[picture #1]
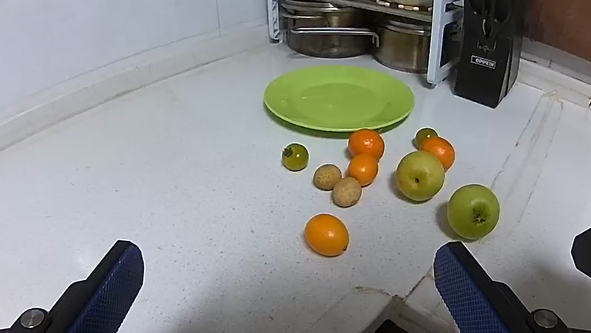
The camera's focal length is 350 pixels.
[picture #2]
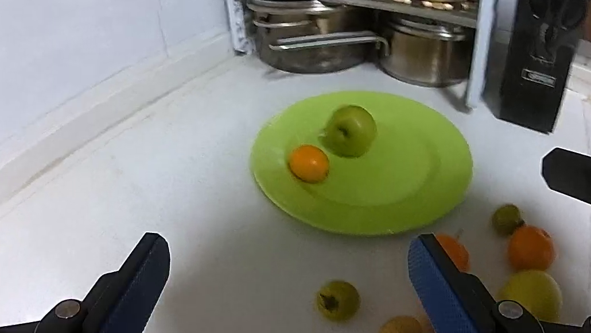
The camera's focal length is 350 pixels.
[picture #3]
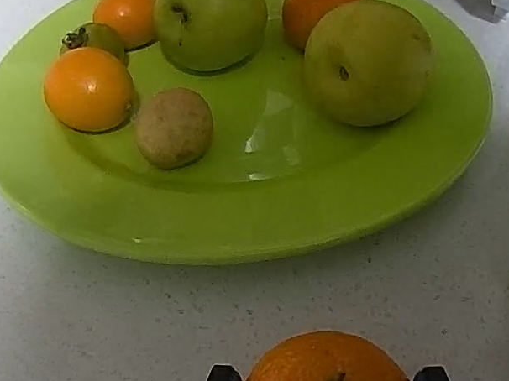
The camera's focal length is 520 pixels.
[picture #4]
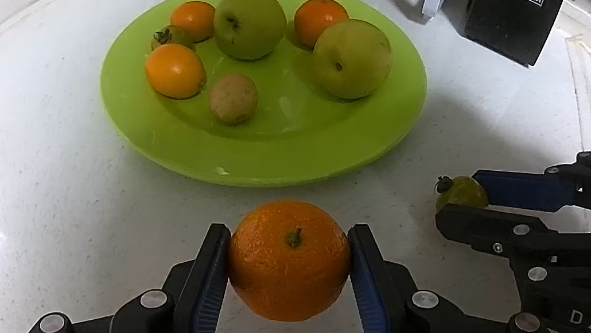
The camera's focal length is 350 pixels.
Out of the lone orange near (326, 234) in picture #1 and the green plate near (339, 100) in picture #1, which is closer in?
the lone orange
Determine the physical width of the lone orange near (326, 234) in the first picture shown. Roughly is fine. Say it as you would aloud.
forty millimetres
